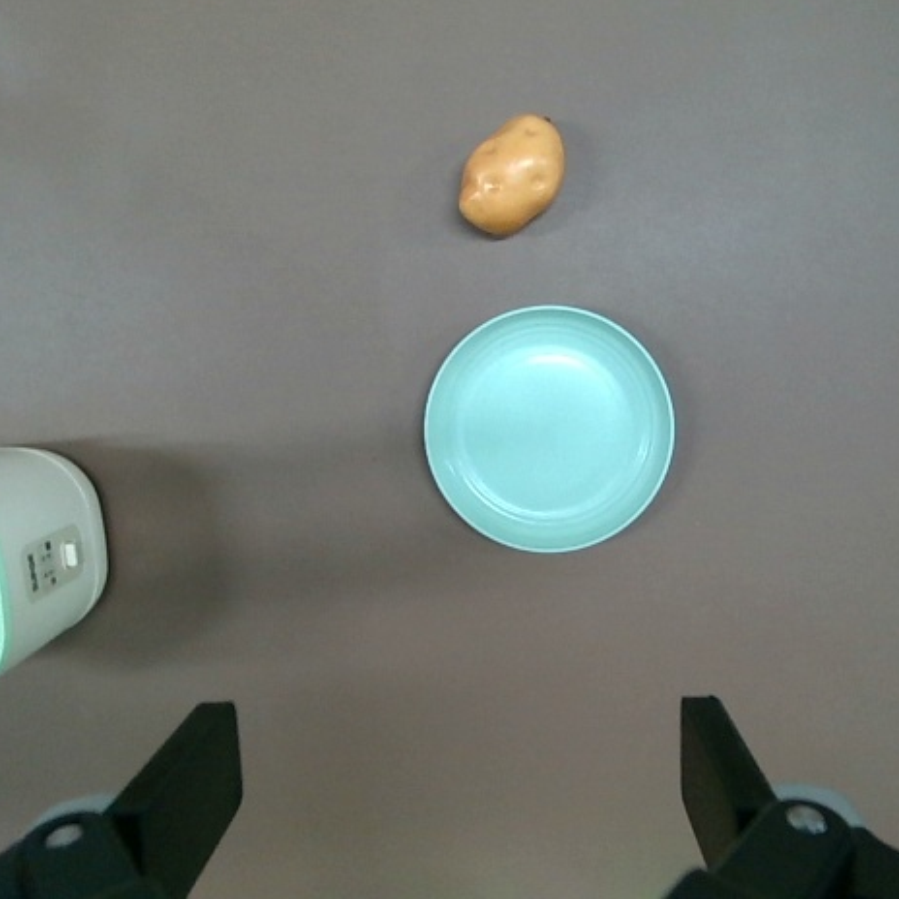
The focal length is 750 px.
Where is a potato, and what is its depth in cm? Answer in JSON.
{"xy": [512, 173], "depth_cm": 54.1}
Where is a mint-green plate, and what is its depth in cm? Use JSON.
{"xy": [551, 409], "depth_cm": 60.5}
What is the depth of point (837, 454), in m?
0.614
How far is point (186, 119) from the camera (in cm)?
58.9
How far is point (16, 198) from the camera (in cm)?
60.2
